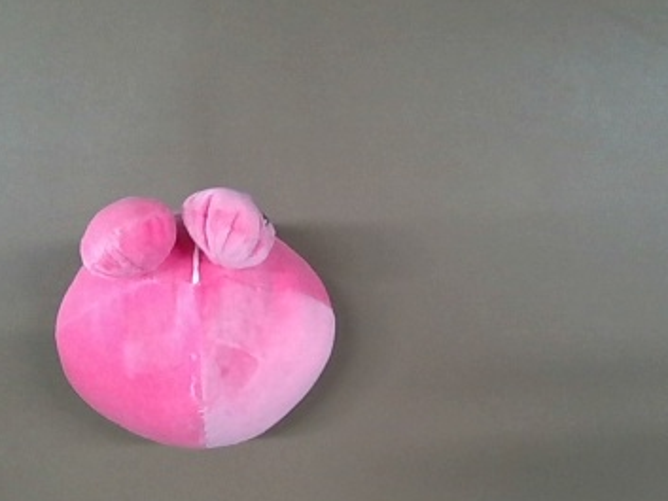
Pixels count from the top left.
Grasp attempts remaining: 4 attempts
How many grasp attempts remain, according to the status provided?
4 attempts
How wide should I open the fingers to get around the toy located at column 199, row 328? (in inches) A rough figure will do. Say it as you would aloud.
Seven inches.
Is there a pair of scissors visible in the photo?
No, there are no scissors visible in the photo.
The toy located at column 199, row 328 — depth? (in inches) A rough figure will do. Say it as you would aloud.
Seventeen inches.
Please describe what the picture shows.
The picture shows a soft, rounded pink plush object with two smaller rounded parts at its top, resting on a plain grey-brown surface.
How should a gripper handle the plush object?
It should grasp the rounded main body gently but firmly, as the object appears soft and compressible.
